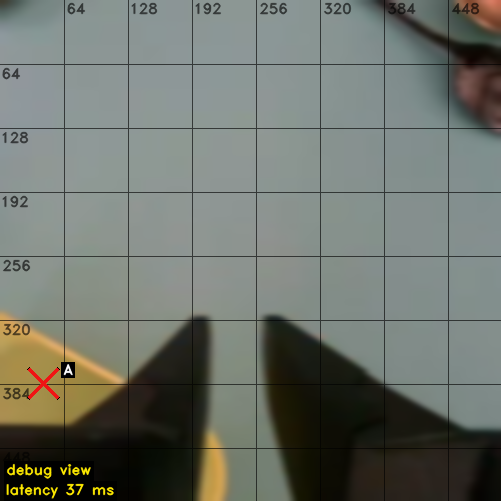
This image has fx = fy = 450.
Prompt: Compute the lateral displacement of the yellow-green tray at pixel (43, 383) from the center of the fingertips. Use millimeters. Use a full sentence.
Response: Seen from the wrist camera, the yellow-green tray at pixel (43, 383) is offset from the fingertips by 79 mm to the left.

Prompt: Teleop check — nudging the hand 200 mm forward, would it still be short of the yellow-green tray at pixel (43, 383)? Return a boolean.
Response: False

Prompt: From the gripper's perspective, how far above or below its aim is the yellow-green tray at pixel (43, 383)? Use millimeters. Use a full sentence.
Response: The gripper-frame vertical offset from the gripper line to the yellow-green tray at pixel (43, 383) comes out to 72 mm down.

